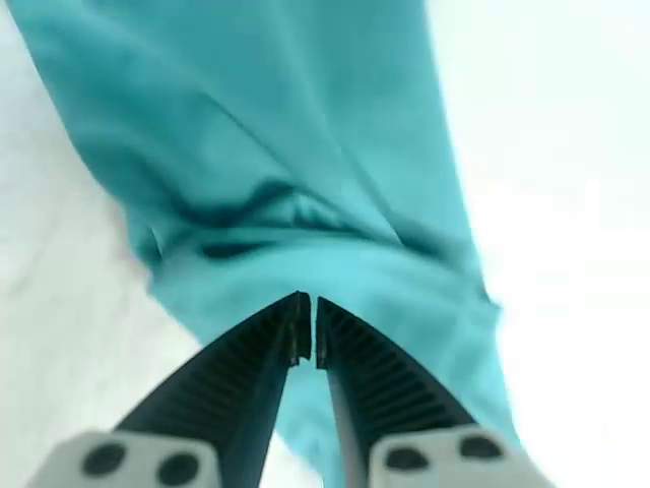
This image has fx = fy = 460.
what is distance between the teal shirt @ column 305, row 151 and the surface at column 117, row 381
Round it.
12 centimeters.
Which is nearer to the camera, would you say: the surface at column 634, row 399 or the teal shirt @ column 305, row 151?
The teal shirt @ column 305, row 151.
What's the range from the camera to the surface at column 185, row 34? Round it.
17 centimeters.
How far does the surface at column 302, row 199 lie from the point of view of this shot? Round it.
19 centimeters.
